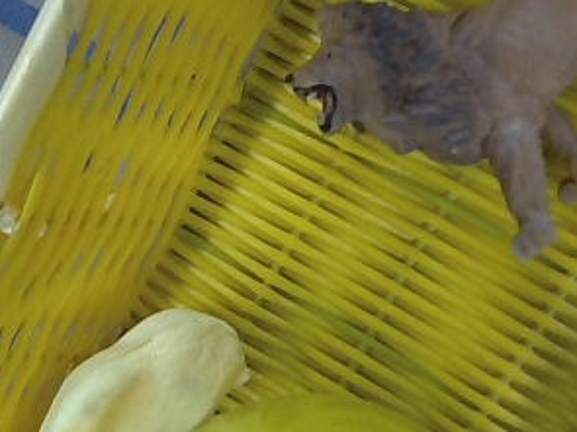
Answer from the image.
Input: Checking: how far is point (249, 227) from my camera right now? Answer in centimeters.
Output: 26.0 centimeters
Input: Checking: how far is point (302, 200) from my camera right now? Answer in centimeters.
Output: 25.6 centimeters
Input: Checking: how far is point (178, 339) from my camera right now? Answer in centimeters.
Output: 23.6 centimeters
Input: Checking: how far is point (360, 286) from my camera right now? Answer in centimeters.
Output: 25.9 centimeters
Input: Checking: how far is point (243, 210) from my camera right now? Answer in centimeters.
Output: 26.0 centimeters
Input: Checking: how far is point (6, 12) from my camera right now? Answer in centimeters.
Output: 27.7 centimeters
